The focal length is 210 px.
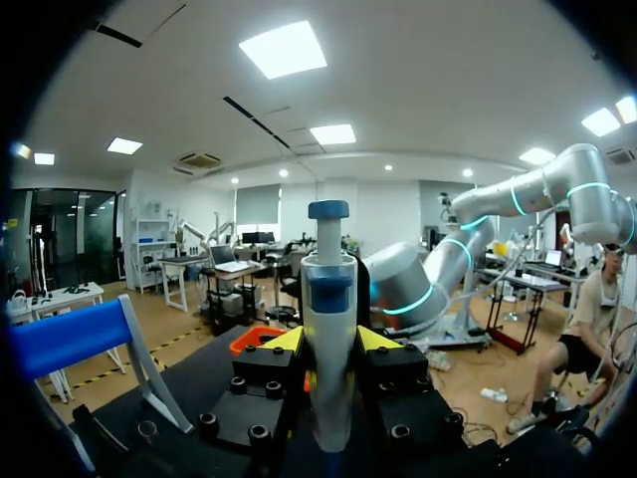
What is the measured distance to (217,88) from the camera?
1.440 meters

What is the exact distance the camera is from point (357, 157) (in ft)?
11.927

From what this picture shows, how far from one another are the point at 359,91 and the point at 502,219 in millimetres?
5115

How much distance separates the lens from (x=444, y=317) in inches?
87.38

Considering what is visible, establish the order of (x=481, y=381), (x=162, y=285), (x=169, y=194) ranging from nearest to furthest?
(x=481, y=381)
(x=162, y=285)
(x=169, y=194)

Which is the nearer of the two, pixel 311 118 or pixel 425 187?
pixel 311 118

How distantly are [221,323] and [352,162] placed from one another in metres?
3.593

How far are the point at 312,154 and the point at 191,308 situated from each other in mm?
3359

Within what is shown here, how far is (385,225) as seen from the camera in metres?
5.072

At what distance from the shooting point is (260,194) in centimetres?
576.4

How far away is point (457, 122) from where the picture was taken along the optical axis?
2.036 m

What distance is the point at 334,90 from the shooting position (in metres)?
1.740

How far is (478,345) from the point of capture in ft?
5.420

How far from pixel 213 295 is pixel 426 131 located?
3.725m

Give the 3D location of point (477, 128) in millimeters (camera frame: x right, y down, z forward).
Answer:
(2043, -1651, 2017)

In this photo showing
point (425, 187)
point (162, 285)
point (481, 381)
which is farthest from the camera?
point (425, 187)

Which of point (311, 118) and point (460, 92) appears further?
point (311, 118)

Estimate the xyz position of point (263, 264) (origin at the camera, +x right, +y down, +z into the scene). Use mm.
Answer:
(-781, 186, 2443)

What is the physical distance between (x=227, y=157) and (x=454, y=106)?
3.884 meters

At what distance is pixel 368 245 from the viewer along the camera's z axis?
16.939 feet

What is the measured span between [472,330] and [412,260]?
85.71 inches

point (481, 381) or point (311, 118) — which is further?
point (311, 118)

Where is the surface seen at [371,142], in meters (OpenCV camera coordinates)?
(0.710, -1.747, 3.125)
